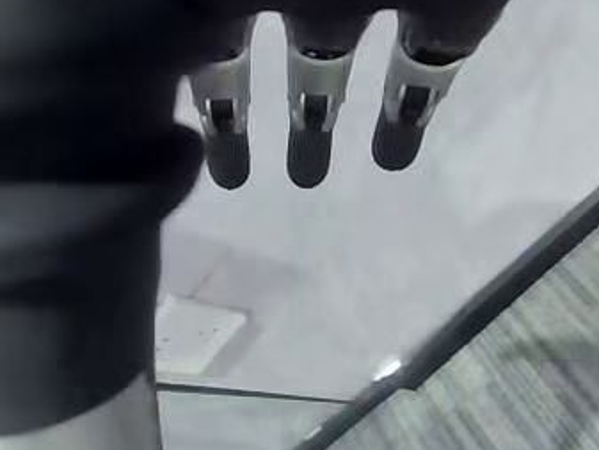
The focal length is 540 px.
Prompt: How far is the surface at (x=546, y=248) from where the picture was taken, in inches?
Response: 22.6in

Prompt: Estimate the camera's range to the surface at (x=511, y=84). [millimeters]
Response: 417mm

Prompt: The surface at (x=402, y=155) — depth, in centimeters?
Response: 20.0cm

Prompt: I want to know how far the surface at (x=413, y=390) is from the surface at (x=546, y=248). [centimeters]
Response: 21.7cm

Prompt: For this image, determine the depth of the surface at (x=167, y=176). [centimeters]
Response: 6.1cm

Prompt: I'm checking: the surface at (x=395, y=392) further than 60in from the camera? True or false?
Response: false

